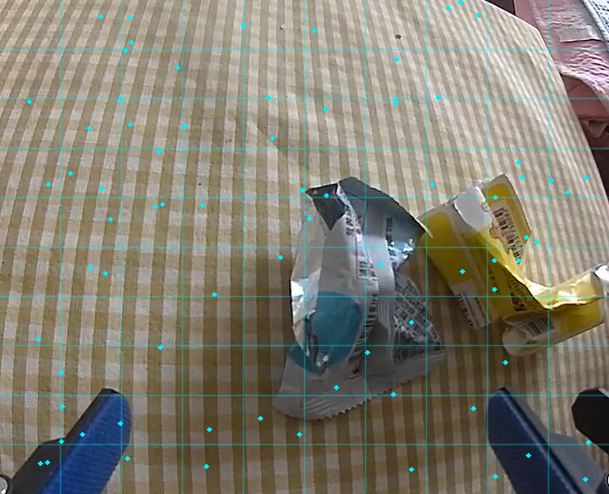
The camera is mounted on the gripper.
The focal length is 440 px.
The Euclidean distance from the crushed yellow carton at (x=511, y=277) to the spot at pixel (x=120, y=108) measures 7in.
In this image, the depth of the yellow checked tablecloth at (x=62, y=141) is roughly 7in.
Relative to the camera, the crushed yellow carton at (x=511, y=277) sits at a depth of 6in.
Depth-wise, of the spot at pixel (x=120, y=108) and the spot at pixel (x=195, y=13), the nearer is the spot at pixel (x=120, y=108).
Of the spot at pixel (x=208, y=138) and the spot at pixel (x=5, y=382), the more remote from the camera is the spot at pixel (x=208, y=138).
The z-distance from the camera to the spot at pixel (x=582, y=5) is 17in.
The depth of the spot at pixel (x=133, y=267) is 6in.
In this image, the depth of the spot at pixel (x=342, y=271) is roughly 6in.
